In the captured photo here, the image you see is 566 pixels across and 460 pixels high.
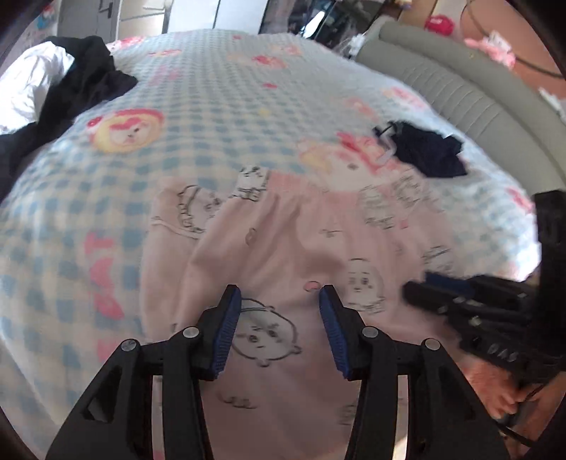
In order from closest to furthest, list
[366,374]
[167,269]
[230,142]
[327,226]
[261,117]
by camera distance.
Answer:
[366,374], [167,269], [327,226], [230,142], [261,117]

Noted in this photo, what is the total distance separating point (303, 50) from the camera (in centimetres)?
73.6

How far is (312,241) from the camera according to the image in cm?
12.7

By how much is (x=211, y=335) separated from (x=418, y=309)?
5.48 inches

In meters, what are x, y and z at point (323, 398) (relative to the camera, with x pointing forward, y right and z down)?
(0.087, 0.023, 0.084)

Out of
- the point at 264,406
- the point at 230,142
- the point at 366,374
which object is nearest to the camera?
the point at 366,374

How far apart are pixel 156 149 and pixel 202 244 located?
14.9cm

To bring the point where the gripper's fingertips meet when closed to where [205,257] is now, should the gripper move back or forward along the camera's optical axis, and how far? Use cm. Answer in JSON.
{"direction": "back", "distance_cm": 2.5}

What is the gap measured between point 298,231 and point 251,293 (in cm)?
4.5

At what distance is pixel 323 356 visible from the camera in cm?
10.0

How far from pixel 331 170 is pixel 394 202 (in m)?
0.083

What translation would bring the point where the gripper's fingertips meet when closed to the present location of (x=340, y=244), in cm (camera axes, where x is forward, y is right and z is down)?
(0.4, 4.0, -2.9)

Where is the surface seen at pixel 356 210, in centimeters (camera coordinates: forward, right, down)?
(15.7, 6.0, -1.9)

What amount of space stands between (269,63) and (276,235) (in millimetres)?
721

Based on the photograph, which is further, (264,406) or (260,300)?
(260,300)

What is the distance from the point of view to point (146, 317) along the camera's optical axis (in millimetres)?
92

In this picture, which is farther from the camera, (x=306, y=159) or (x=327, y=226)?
(x=306, y=159)

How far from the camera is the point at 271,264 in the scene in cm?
11.9

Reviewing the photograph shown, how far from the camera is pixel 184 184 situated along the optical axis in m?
0.141

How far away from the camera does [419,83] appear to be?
681 mm

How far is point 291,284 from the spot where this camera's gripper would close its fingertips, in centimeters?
1.7

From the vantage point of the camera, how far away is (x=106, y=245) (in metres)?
0.113

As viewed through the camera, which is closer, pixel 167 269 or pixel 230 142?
pixel 167 269

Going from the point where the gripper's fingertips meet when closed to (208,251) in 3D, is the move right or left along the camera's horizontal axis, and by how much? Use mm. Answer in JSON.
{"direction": "left", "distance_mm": 35}

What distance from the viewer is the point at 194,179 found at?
0.168 m

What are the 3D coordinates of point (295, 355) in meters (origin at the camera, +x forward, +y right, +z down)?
(0.099, 0.009, 0.062)

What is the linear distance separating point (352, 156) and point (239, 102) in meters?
0.201
